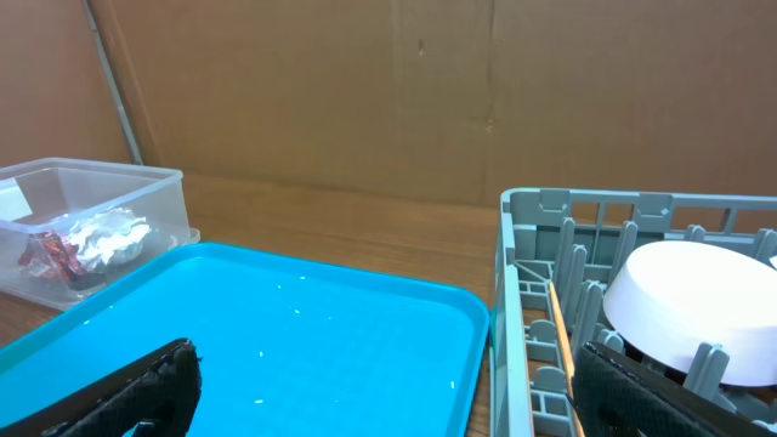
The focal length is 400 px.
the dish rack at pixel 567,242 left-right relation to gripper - Right
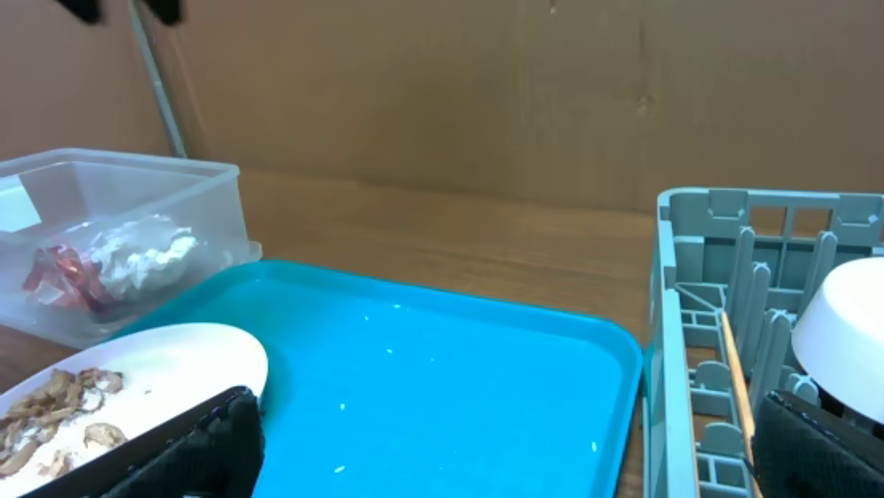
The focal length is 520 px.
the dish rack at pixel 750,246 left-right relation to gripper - Right
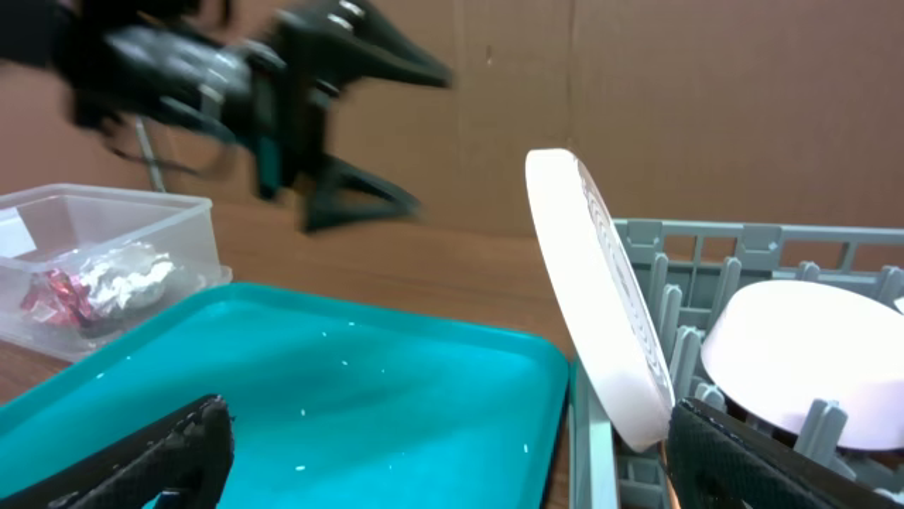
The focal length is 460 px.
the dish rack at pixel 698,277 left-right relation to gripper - Right
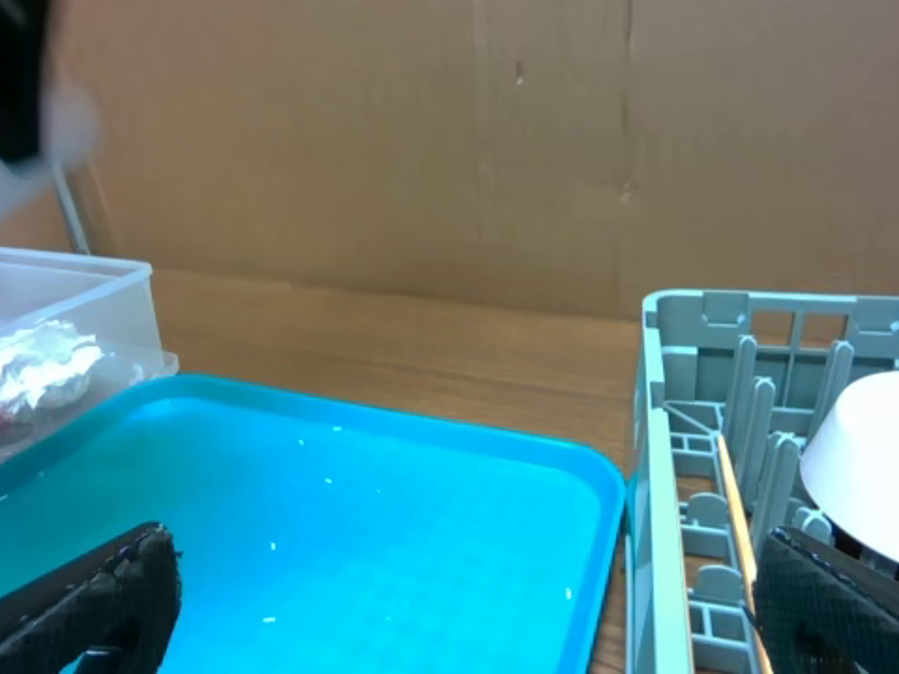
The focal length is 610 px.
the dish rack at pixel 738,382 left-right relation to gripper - Right
